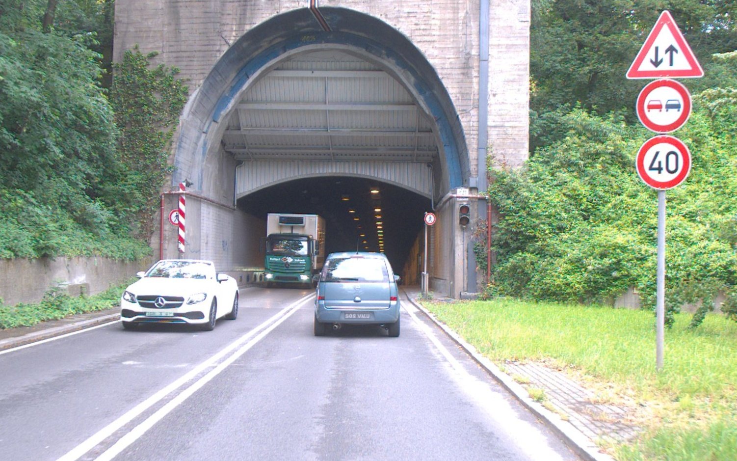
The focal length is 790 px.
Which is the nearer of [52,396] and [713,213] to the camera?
[52,396]

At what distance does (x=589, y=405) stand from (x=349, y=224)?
214 feet

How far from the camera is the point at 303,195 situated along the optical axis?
45209mm

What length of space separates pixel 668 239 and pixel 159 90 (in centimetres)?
1867

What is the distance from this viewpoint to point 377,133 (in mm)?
35233

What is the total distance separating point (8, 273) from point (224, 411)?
37.1 feet

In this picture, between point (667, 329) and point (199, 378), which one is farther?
point (667, 329)

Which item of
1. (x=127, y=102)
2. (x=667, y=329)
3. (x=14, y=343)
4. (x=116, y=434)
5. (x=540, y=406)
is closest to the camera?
(x=116, y=434)

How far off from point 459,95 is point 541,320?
14.1 metres

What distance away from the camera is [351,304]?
14.5 metres

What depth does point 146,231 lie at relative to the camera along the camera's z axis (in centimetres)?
2971

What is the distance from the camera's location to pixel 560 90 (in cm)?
3556

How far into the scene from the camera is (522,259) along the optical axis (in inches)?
1047

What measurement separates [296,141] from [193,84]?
24.1 ft

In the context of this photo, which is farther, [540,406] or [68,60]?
[68,60]

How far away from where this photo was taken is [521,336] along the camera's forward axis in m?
13.8

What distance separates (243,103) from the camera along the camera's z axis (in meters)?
34.4

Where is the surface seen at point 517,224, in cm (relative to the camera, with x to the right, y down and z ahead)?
(513, -20, 2745)

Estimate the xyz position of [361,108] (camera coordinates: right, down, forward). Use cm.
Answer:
(-32, -498, 3414)

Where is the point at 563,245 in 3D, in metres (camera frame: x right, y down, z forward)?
(6.20, 0.46, 25.51)

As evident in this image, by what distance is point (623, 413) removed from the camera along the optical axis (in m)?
7.73

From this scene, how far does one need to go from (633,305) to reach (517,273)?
189 inches

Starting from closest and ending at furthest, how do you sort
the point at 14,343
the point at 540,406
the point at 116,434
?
the point at 116,434 < the point at 540,406 < the point at 14,343
